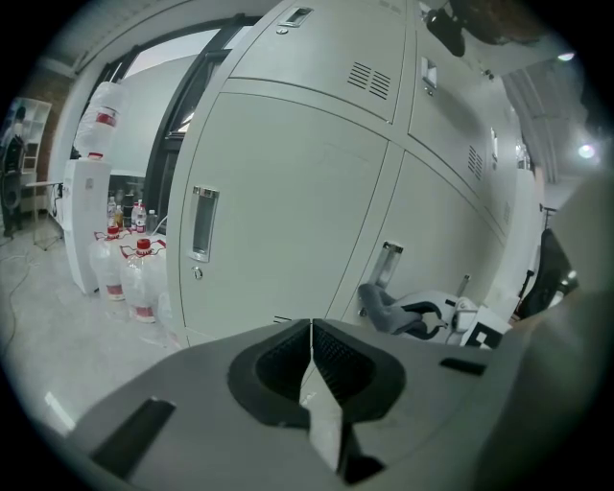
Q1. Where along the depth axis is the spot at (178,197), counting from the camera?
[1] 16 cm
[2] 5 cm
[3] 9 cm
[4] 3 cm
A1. [1] 16 cm

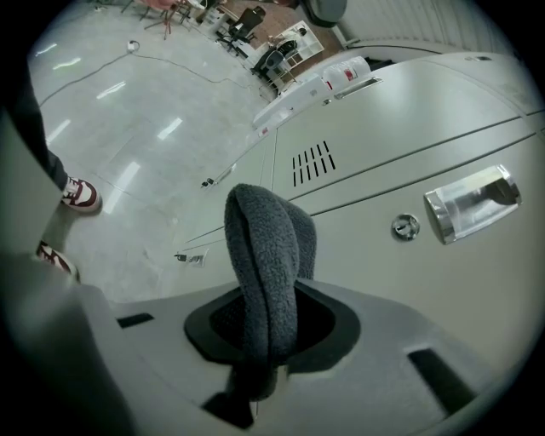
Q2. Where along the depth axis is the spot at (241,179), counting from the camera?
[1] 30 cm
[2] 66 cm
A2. [1] 30 cm

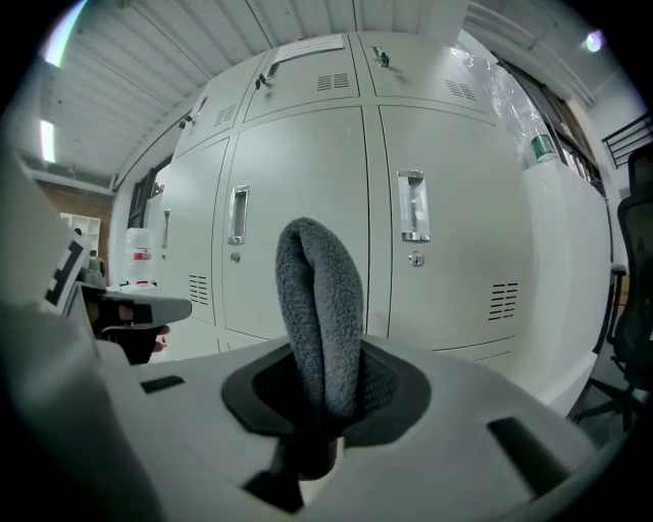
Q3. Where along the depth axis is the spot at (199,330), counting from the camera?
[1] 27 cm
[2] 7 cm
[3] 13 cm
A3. [1] 27 cm

